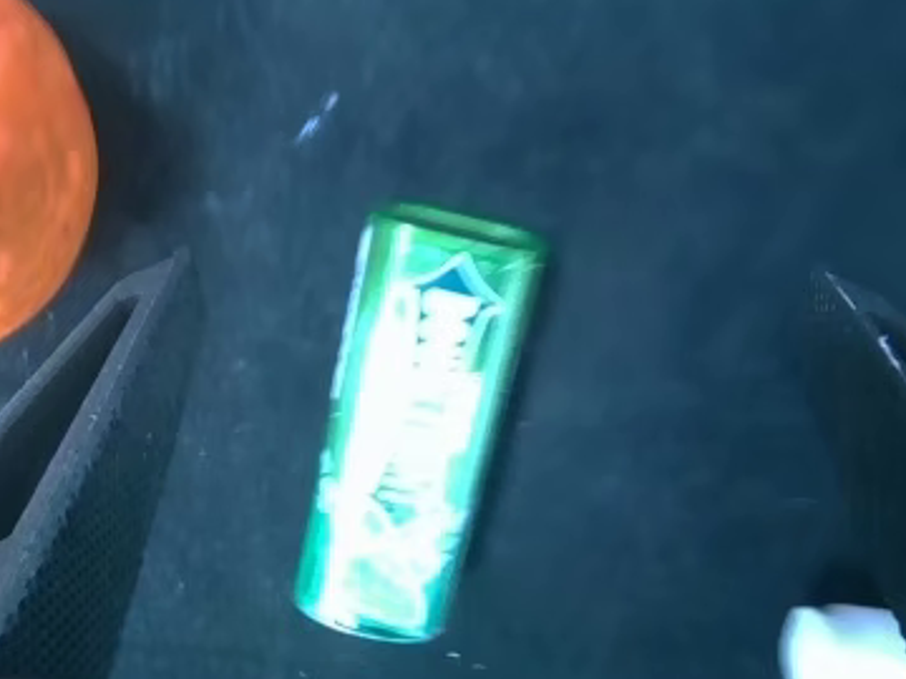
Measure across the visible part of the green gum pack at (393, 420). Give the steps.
Actual size ≈ 3.1 cm
Edge pixels: (330, 406), (497, 445)
Apparent size = √((497 - 330)² + (445 - 406)²) = 171 px
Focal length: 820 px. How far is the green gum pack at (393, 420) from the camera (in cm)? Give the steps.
Distance from the camera = focal length · actual size / apparent size = 820 · 3.1 / 171 = 14.9 cm
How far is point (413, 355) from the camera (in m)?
0.14
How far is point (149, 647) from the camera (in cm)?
18.3
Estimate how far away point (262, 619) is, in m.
0.18
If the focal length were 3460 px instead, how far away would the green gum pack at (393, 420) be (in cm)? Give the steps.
Distance from the camera = focal length · actual size / apparent size = 3460 · 3.1 / 171 = 62.7 cm
